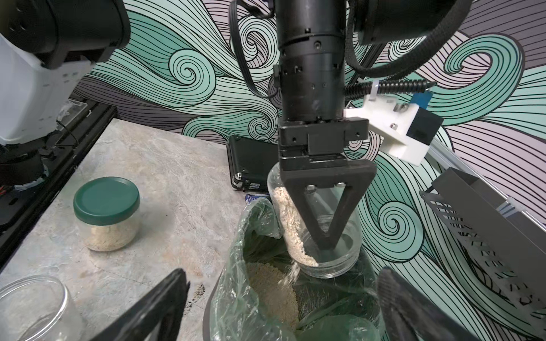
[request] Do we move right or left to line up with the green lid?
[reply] Left
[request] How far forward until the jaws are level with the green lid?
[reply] 19.2 cm
